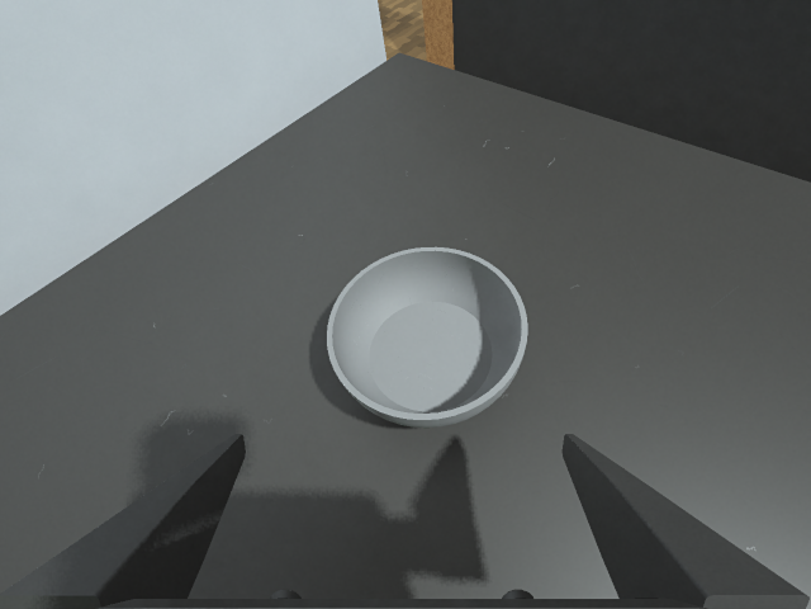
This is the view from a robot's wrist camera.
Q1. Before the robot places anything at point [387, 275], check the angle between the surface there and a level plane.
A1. 80°

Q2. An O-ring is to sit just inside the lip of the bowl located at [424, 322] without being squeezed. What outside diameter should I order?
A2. 85 mm

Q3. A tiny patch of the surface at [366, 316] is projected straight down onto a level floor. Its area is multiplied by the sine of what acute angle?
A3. 33°

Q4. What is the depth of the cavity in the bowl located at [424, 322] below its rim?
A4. 29 mm

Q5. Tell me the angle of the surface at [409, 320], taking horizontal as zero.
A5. 0°

